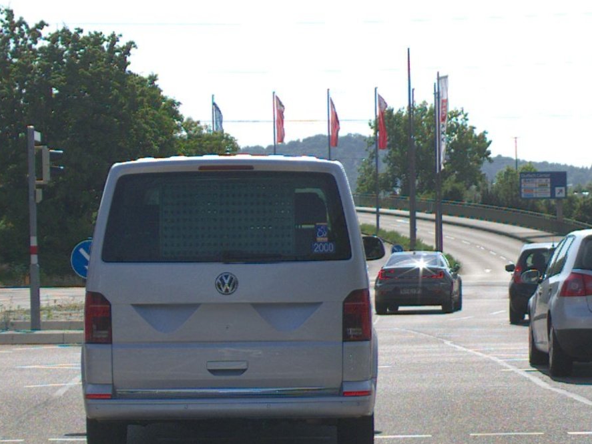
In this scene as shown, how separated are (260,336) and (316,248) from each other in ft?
2.03

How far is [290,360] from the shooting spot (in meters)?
13.5

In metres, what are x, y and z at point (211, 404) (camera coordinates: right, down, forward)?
(-0.50, 1.07, 13.49)

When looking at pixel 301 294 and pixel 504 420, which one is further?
pixel 504 420

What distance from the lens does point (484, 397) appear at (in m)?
19.9

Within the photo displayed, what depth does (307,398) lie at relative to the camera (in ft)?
44.3

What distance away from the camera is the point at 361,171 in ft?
45.3

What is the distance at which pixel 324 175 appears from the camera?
13.7m

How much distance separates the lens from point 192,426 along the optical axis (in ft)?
43.9

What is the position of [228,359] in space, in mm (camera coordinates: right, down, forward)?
(-397, 804, 13454)

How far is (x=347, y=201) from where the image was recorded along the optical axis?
13.6 metres

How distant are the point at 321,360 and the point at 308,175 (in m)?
1.10

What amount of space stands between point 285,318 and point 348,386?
553 mm

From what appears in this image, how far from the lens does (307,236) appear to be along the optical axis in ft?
44.6

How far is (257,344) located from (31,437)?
3641 mm

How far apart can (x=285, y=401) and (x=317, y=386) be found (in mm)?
206

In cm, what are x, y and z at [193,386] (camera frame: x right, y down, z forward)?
(-61, 97, 1352)

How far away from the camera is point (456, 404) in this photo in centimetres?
1895

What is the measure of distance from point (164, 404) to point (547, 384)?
8.82 meters

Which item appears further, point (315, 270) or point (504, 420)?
point (504, 420)
